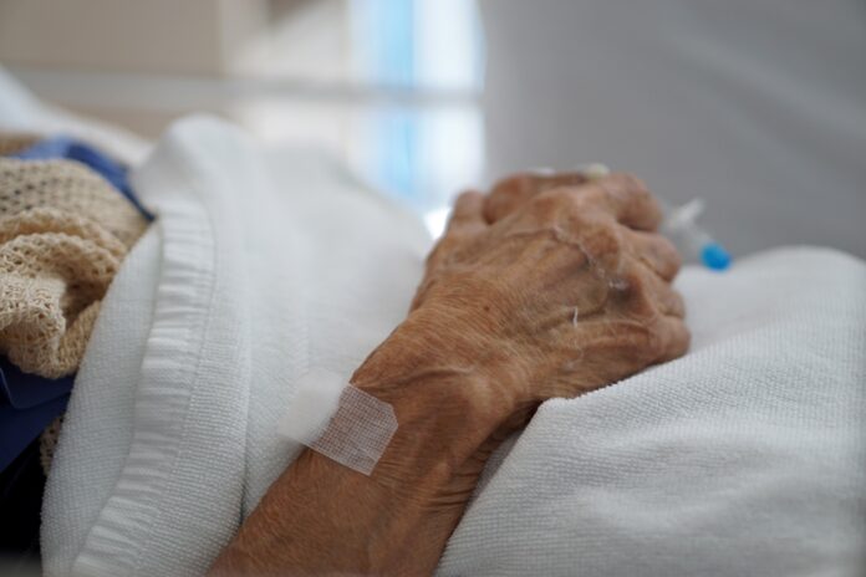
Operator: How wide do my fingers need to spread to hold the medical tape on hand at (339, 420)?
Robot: 0.023 metres
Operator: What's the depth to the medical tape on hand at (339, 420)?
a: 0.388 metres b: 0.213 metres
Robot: a
